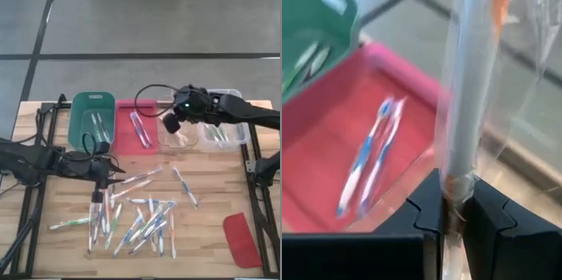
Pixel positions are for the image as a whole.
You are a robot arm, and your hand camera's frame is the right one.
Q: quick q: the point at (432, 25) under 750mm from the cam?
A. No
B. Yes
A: A
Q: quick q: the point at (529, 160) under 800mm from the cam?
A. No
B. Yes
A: B
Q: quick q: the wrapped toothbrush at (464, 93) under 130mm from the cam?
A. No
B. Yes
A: B
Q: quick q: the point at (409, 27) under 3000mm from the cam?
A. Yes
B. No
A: A
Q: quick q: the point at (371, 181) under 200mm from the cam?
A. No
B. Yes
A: A
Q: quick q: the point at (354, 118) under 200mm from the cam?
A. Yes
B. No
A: B
